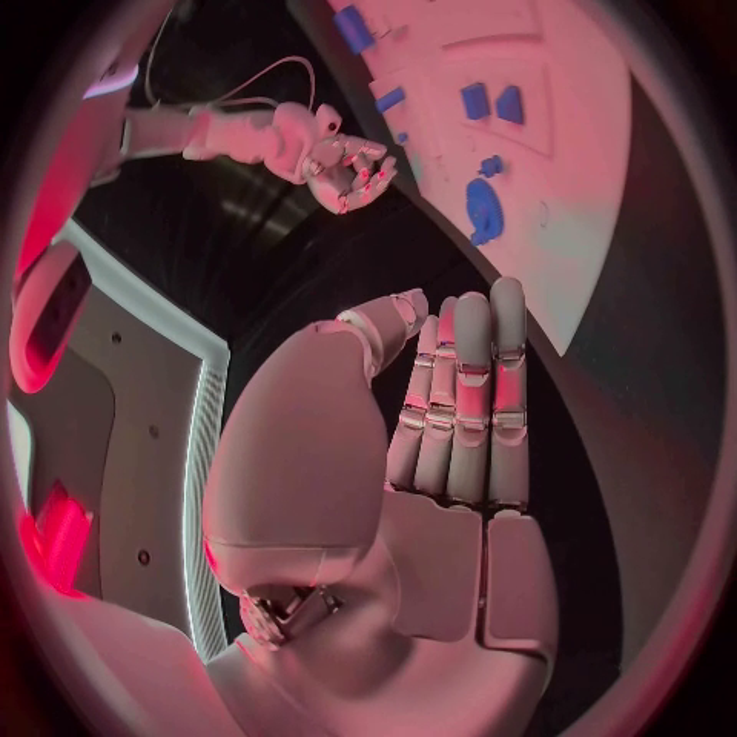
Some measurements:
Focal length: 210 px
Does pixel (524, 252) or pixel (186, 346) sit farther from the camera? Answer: pixel (186, 346)
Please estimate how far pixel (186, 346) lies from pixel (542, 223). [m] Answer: 2.01 m
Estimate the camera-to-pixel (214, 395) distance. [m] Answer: 1.35 m
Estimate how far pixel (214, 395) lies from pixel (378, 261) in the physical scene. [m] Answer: 1.45 m
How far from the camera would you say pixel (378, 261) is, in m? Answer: 1.01 m
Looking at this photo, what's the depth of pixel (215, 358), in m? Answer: 1.46 m
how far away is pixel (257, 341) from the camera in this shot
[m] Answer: 1.36 m
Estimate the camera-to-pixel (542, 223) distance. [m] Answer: 0.13 m
